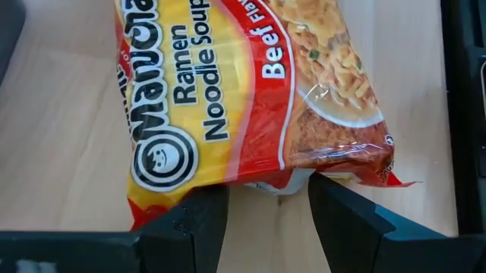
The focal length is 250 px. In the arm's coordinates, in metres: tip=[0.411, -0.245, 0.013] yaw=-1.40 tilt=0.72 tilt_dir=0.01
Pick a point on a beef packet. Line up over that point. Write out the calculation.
Beef packet: pixel (250, 99)
Where the gripper would land: (267, 181)
Gap right in the image ~ -0.012 m
Gap up in the image ~ 0.023 m
Image right, in the arm's axes = (cos(yaw), sin(yaw)) = (cos(-1.40), sin(-1.40)) = (0.170, -0.985)
Image up, in the arm's axes = (-sin(yaw), cos(yaw)) = (0.985, 0.170)
Move = gap right * image right + gap up * image up = -0.012 * (0.170, -0.985) + 0.023 * (0.985, 0.170) = (0.021, 0.016) m
Target = tip + move = (0.411, -0.245) + (0.021, 0.016) = (0.432, -0.229) m
Length of the move = sqrt(0.021**2 + 0.016**2) = 0.026 m
Lined up before moving (within 0.02 m)? 0.026 >= 0.02, so no
